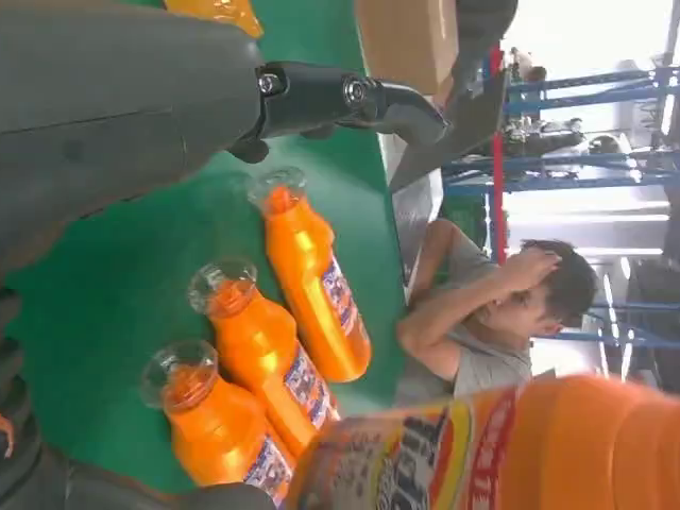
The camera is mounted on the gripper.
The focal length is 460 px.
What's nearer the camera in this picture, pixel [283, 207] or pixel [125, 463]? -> Pixel [125, 463]
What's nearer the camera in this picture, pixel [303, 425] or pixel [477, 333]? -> Pixel [303, 425]
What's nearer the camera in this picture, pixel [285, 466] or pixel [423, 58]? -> Pixel [285, 466]
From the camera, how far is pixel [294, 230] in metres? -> 0.468 meters
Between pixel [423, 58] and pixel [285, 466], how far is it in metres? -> 0.669 meters
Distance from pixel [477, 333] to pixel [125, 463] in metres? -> 0.776 meters
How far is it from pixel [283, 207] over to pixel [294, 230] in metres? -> 0.026 meters
